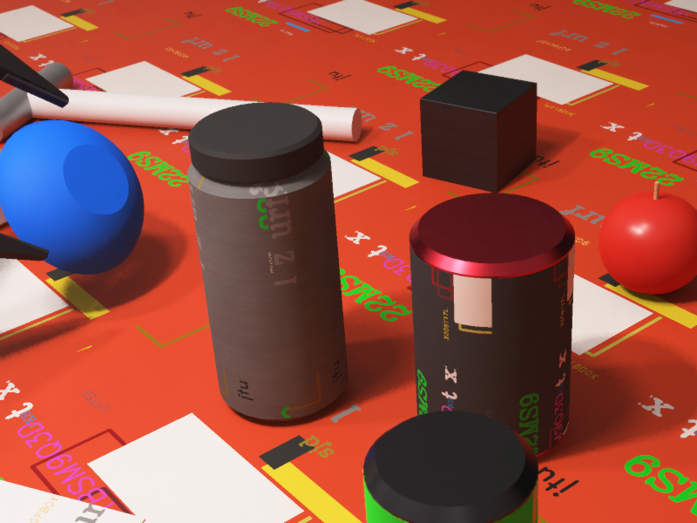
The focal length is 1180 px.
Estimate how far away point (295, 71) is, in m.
1.02
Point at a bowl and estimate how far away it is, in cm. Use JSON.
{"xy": [71, 195], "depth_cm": 65.5}
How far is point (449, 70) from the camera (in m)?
1.00
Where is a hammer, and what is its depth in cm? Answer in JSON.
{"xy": [144, 109], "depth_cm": 91.7}
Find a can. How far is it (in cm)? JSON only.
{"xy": [495, 312], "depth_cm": 50.8}
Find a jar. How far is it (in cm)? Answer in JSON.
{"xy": [269, 258], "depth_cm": 54.1}
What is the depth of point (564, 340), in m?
0.53
